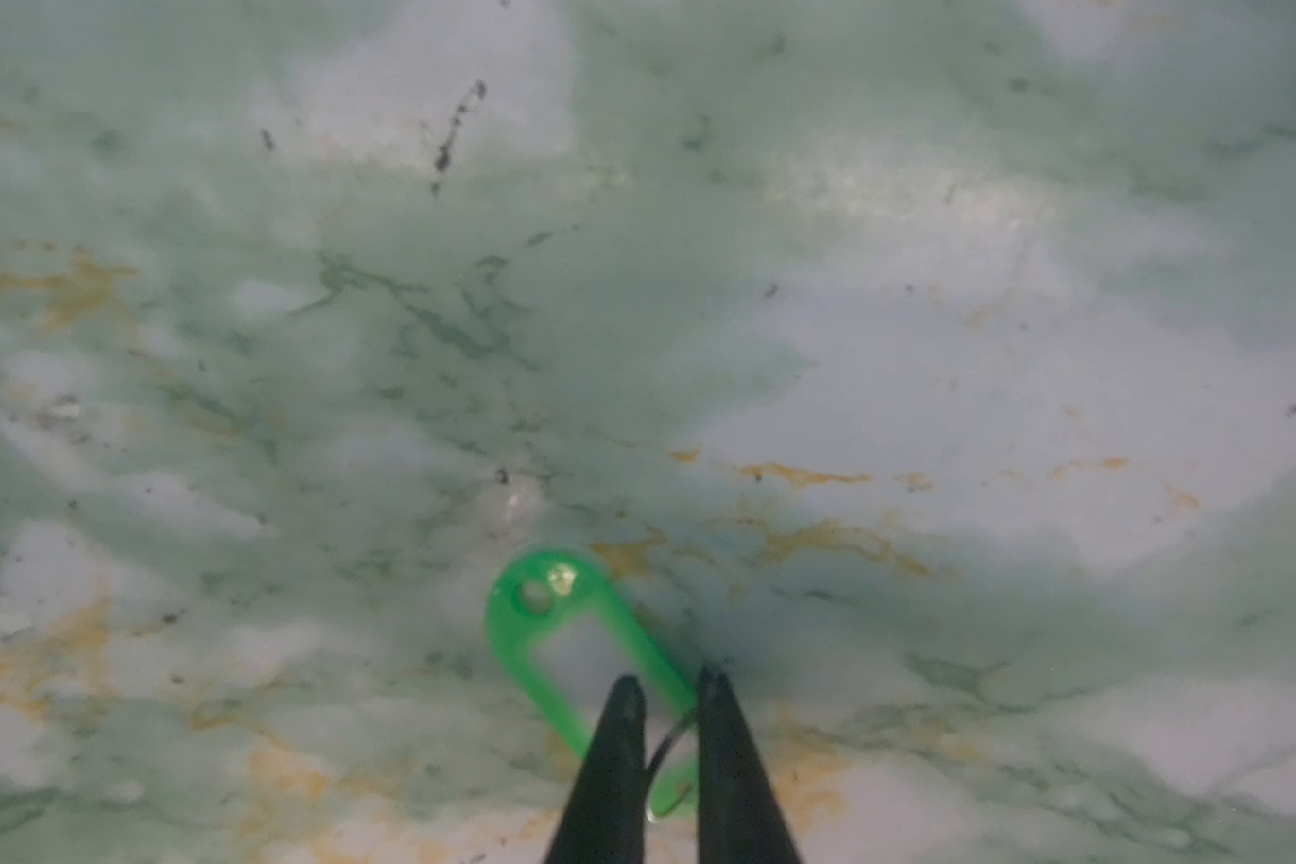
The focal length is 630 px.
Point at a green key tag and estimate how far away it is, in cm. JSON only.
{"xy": [568, 640], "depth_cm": 10.3}
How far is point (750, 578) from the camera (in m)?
0.10
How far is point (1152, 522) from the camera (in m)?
0.09
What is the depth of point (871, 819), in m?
0.11
